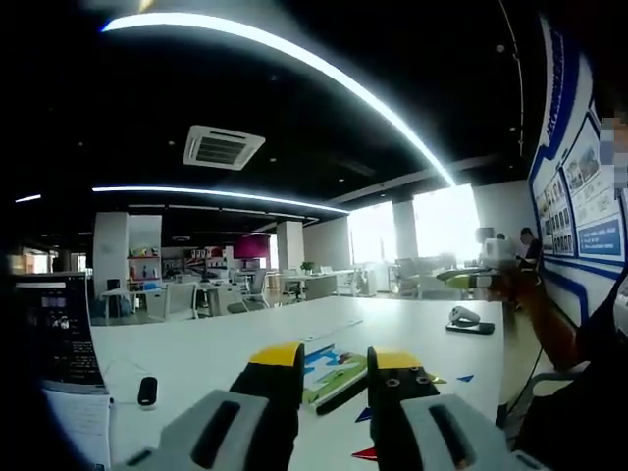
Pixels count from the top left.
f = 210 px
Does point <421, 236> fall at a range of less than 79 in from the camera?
No

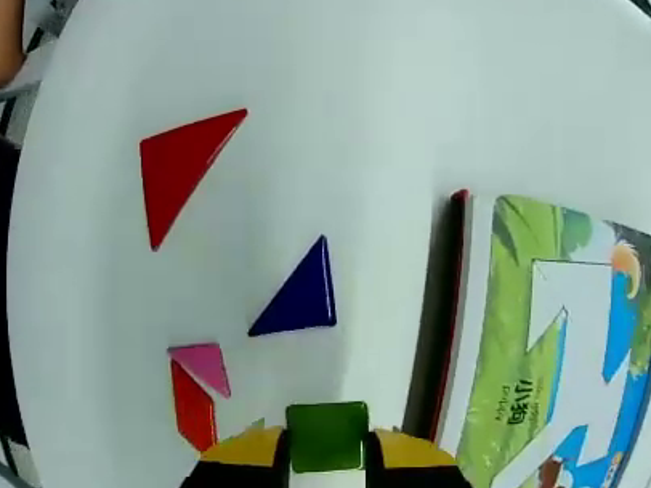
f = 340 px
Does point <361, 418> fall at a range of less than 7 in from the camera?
Yes

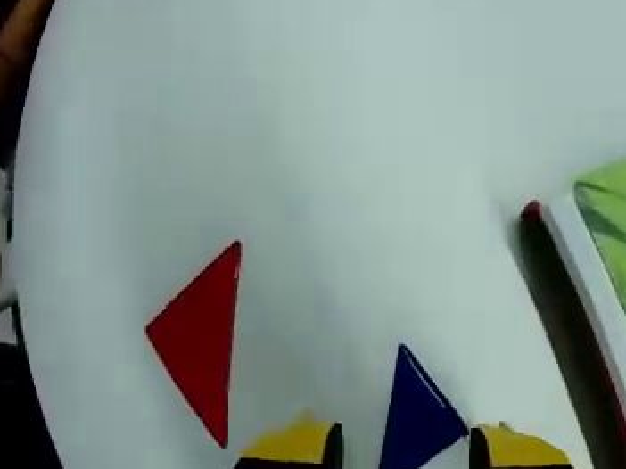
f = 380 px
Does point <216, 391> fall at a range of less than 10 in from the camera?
Yes

